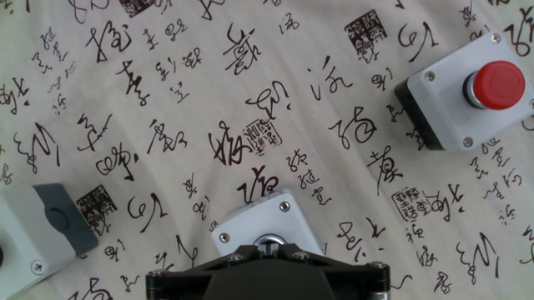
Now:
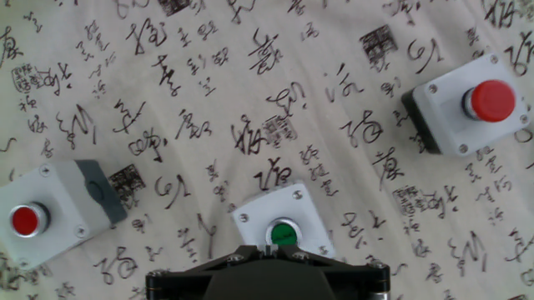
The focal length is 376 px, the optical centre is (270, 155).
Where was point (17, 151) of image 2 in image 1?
out of view
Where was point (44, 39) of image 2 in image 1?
out of view
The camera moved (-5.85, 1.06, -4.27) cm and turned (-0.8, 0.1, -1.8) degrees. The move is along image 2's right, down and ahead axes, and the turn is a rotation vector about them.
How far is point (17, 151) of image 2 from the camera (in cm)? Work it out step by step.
Match in image 1: out of view, so can't triangulate
Estimated depth ≈ 31.8 cm
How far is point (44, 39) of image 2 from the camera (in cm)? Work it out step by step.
Match in image 1: out of view, so can't triangulate
Estimated depth ≈ 31.5 cm
